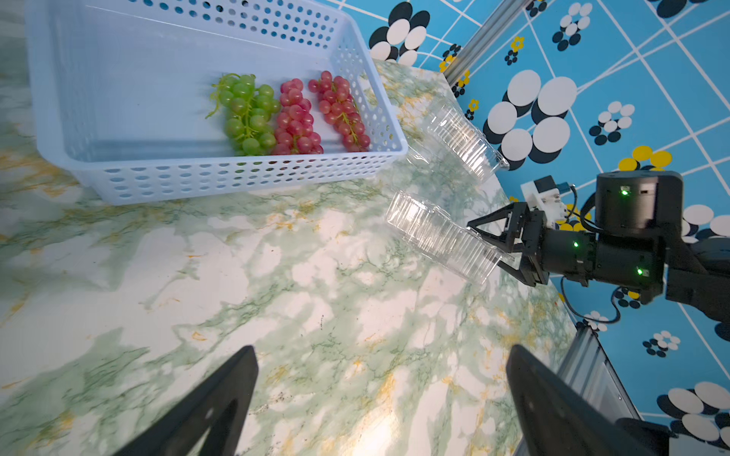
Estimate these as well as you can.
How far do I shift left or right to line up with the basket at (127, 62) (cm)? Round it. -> 28cm left
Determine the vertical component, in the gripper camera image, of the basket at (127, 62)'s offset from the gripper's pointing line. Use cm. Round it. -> 10cm up
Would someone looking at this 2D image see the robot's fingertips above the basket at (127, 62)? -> no
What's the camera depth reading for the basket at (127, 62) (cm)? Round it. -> 29cm
